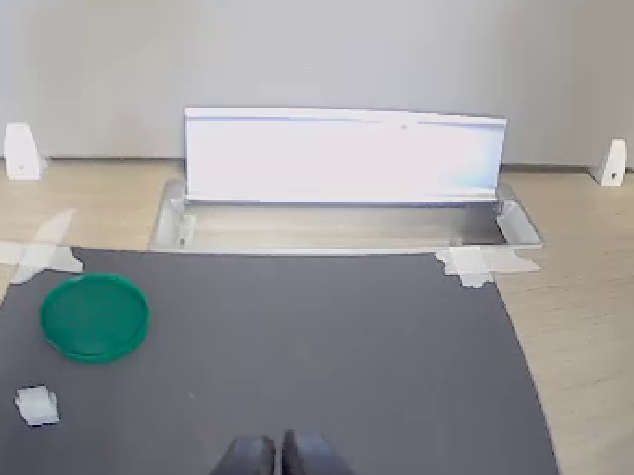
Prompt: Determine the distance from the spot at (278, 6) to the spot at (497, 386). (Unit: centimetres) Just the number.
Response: 35.1

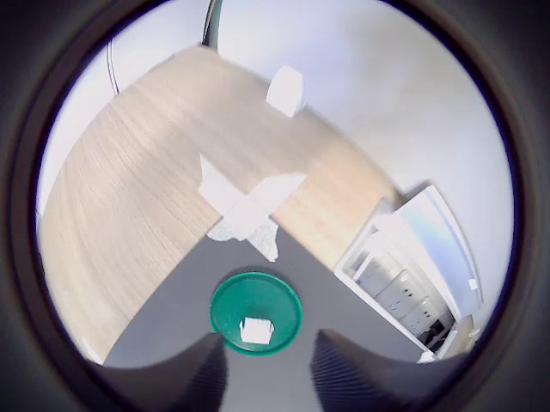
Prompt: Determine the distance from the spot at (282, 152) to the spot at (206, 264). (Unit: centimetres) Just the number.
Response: 14.2

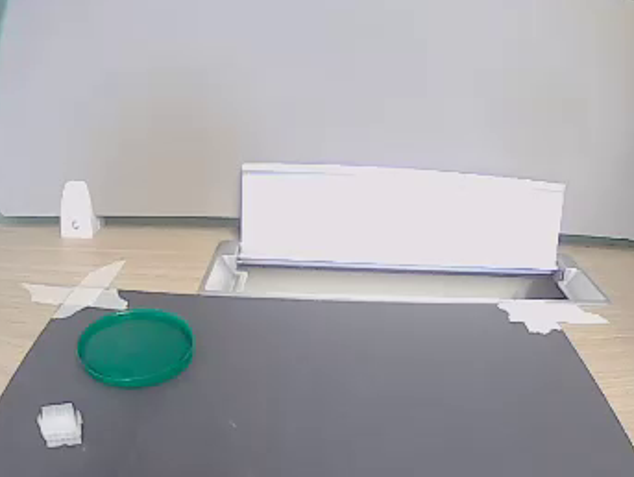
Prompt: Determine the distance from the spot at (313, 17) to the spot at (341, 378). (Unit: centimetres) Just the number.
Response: 30.8

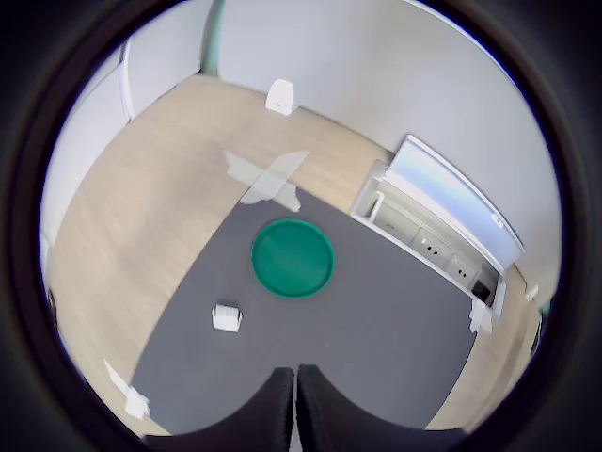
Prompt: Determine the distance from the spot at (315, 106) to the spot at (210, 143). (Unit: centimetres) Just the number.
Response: 16.1

